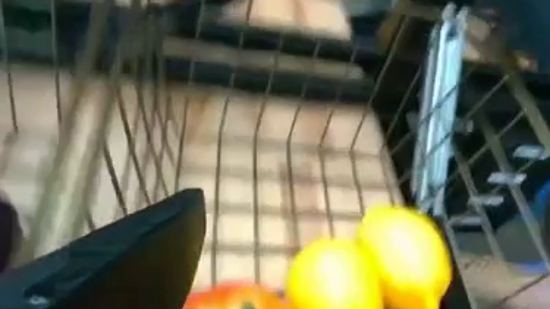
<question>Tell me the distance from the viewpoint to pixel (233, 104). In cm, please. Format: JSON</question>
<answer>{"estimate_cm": 36.3}</answer>
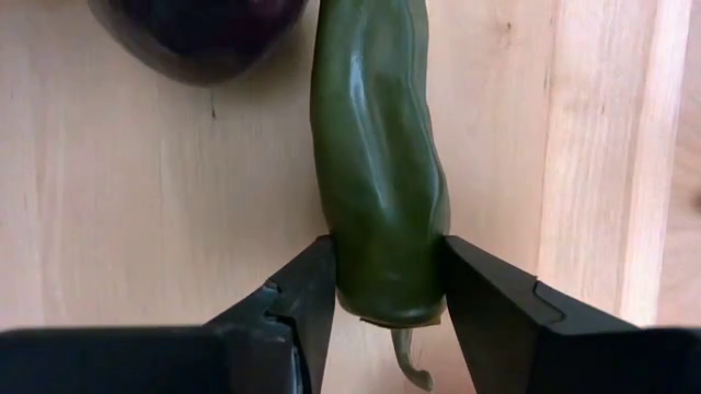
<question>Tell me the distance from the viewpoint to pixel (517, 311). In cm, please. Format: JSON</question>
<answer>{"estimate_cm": 6.3}</answer>
